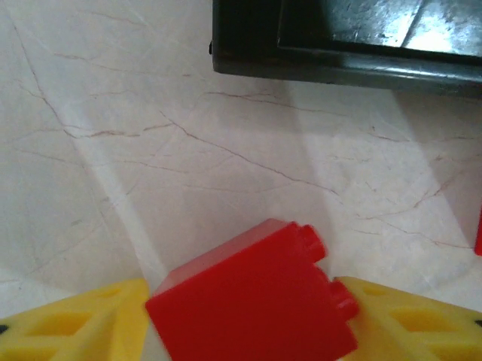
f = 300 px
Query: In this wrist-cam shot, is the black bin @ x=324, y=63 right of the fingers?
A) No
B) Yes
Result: B) Yes
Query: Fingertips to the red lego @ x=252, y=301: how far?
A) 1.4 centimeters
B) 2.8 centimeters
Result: B) 2.8 centimeters
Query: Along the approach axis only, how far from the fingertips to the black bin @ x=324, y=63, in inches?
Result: 0.3 inches
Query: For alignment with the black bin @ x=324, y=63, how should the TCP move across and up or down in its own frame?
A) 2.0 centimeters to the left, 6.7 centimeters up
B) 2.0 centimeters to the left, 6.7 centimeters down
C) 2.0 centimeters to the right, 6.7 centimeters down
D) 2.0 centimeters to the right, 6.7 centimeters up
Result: D) 2.0 centimeters to the right, 6.7 centimeters up
